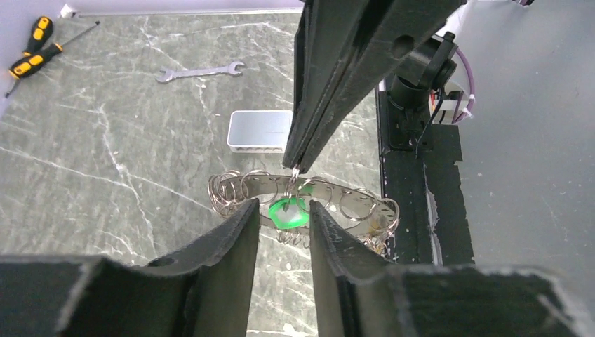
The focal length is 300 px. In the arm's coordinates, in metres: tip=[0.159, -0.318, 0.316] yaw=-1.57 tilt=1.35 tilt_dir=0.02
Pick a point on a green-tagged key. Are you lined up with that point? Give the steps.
Green-tagged key: pixel (288, 215)
Going straight down, the gripper lands at: (308, 281)
Error right in the image ≈ -0.002 m
Error up in the image ≈ 0.007 m
Image right, in the arm's axes = (cos(yaw), sin(yaw)) = (cos(-1.57), sin(-1.57)) = (0.001, -1.000)
Image up, in the arm's axes = (-sin(yaw), cos(yaw)) = (1.000, 0.001)
Move = error right * image right + error up * image up = -0.002 * (0.001, -1.000) + 0.007 * (1.000, 0.001) = (0.007, 0.002) m
Target = tip + move = (0.159, -0.318) + (0.007, 0.002) = (0.166, -0.316) m
Length of the move = sqrt(0.007^2 + 0.002^2) = 0.007 m
Lined up (within 0.02 m)? 0.007 < 0.02, so yes
